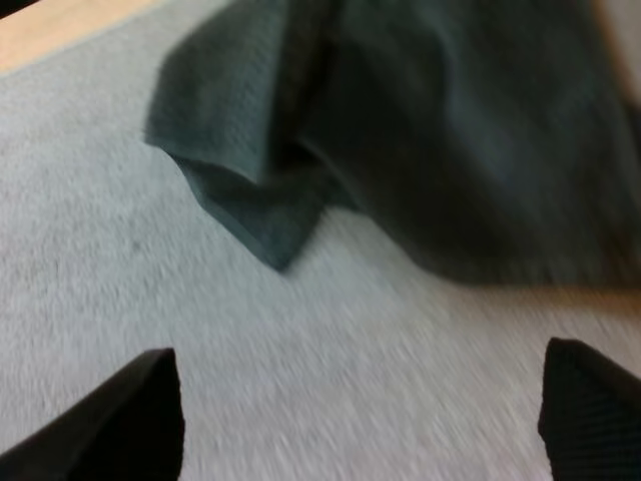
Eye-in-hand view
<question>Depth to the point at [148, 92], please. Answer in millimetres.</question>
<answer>364 mm.</answer>
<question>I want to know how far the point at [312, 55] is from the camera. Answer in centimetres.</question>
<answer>29.9 cm.</answer>
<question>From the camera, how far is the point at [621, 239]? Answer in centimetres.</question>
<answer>25.7 cm.</answer>
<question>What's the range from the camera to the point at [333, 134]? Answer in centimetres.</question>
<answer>29.9 cm.</answer>
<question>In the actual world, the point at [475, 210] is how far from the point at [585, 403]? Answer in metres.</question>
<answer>0.179 m.</answer>
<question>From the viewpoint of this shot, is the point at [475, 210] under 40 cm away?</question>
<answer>Yes.</answer>
